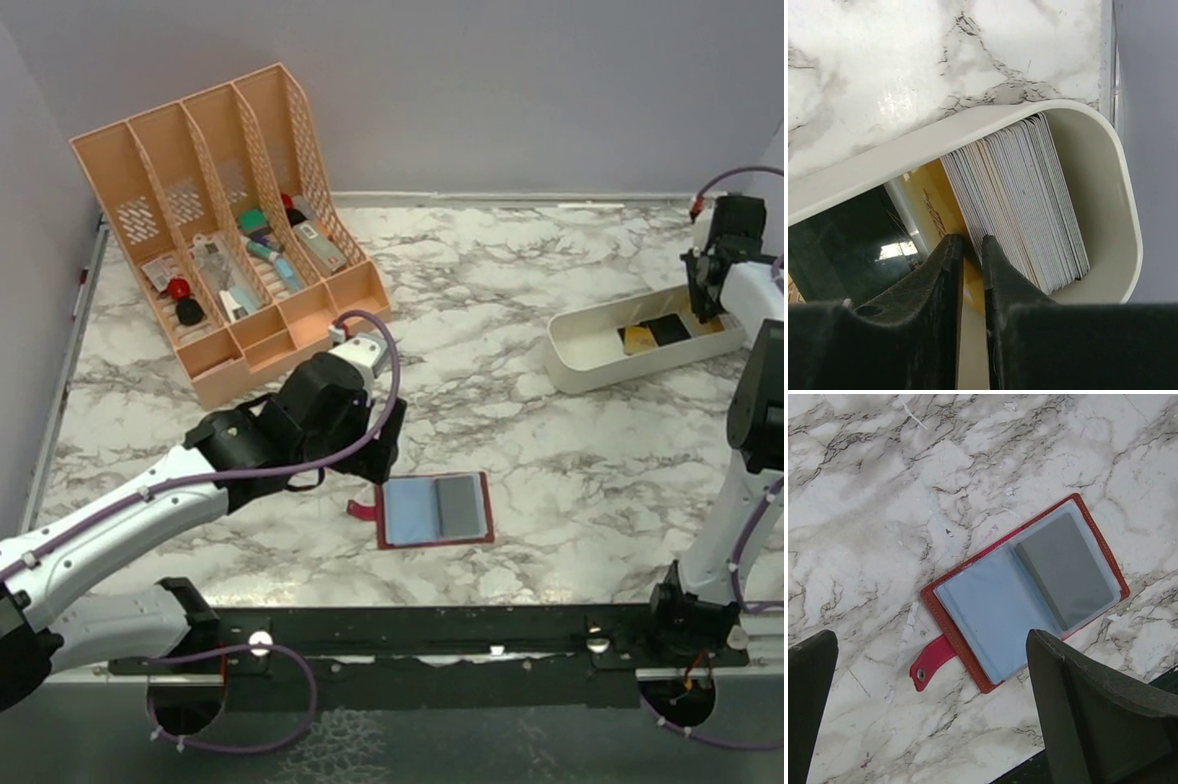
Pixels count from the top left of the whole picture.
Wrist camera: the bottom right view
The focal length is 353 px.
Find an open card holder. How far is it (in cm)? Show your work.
Position in the image: (1026, 592)
Edge pixels: (910, 670), (1104, 541)
Apparent span = √((1104 - 910)² + (670 - 541)²) = 233 px
Physical span ≈ 19.8 cm
Distance from the camera = focal length × physical span / apparent span = 353 × 19.8 / 233 = 30.0 cm
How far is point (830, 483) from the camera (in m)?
0.267
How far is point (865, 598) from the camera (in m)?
0.278
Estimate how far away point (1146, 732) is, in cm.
6.2
